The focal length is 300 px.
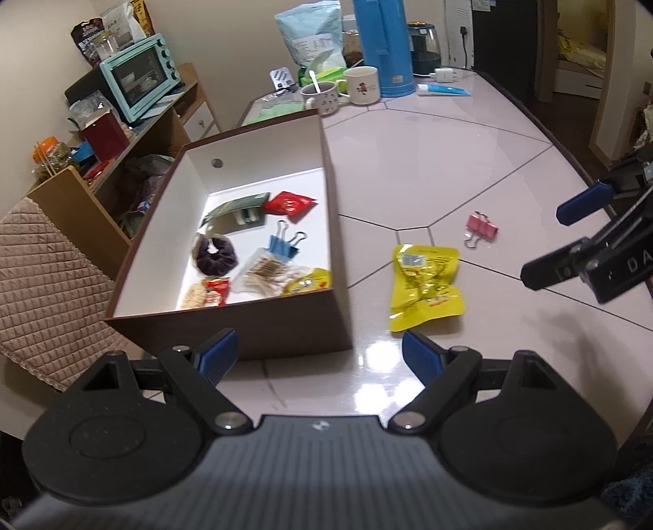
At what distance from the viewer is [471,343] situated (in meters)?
0.283

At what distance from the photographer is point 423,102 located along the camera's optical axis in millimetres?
631

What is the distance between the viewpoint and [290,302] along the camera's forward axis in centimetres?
22.8

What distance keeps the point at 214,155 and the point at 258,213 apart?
0.147 metres

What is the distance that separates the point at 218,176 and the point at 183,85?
1.060m

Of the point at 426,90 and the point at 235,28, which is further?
the point at 235,28

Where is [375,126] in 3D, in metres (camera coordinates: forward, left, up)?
(0.587, -0.114, 0.278)

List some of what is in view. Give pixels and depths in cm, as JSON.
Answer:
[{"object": "glossy pale tiled counter", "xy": [429, 163], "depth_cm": 47.7}, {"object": "purple scrunchie", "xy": [215, 255], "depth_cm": 39.9}, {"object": "blue binder clip", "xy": [284, 245], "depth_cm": 39.9}, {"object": "red sachet", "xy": [289, 204], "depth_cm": 44.7}]

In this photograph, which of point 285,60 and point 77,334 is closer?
point 77,334

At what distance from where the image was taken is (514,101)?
58.7 cm

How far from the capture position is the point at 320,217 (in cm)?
44.2

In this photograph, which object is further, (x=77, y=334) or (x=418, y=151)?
(x=77, y=334)

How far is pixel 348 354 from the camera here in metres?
0.308

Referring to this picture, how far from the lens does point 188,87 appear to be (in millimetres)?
1140

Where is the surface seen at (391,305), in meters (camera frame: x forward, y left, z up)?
(0.334, -0.079, -0.051)

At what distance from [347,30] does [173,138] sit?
2.785 ft

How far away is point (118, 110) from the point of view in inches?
33.14

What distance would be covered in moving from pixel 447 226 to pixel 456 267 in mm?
82
